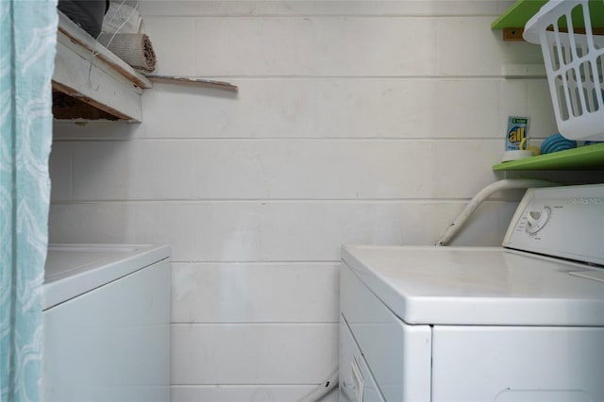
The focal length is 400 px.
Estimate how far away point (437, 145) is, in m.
1.394
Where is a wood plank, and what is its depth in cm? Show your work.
Location: (97, 51)
Edges: (58, 23), (150, 87)
Span in the image = sqrt((150 - 58)^2 + (87 - 23)^2) = 112 px
Physical span ≈ 28.3 cm
Depth = focal length * physical span / span in the image = 400 * 28.3 / 112 = 101.1 cm
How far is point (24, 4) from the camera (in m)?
0.694
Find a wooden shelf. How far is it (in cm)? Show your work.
Location: (92, 79)
Edges: (57, 33), (132, 121)
Span in the image = sqrt((132 - 57)^2 + (121 - 33)^2) = 116 px
Physical span ≈ 31.8 cm
Depth = focal length * physical span / span in the image = 400 * 31.8 / 116 = 109.7 cm
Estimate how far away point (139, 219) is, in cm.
139.0
